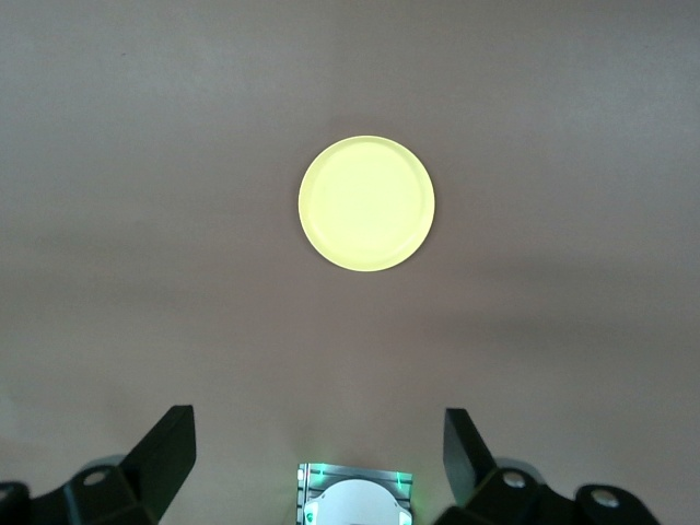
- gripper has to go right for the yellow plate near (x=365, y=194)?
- Yes
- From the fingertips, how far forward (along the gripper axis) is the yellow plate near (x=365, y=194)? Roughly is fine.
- Around 43 centimeters
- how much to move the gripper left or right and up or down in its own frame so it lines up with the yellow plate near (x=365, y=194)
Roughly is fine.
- Right: 3 centimeters, then up: 11 centimeters
